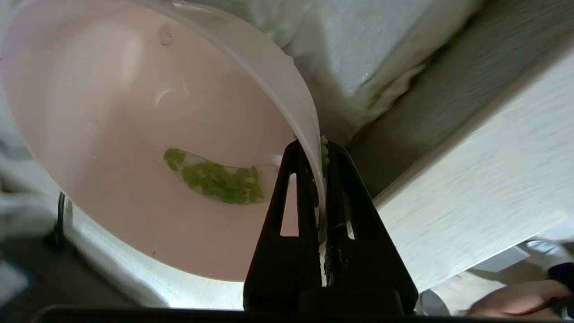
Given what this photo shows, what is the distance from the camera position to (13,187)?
45.0cm

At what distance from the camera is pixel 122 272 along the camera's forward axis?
1.502ft

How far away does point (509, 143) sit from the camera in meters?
0.198

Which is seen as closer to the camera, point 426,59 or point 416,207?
point 416,207

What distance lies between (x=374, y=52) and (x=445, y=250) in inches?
9.93

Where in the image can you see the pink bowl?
(134, 112)

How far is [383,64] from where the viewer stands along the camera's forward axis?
0.378 m

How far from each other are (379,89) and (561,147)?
0.762 feet

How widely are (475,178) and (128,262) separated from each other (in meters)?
0.463

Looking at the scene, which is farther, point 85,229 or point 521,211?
point 85,229

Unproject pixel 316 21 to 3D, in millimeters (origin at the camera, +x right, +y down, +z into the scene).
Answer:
(35, -181, 372)

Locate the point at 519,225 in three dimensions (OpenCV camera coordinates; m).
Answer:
(0.174, 0.047, 0.218)

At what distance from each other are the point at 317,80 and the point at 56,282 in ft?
1.621

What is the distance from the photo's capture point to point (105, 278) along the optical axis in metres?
0.476

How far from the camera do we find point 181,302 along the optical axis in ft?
1.438

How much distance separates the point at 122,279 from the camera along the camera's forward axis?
46.8 centimetres

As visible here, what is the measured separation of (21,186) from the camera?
44.0 centimetres
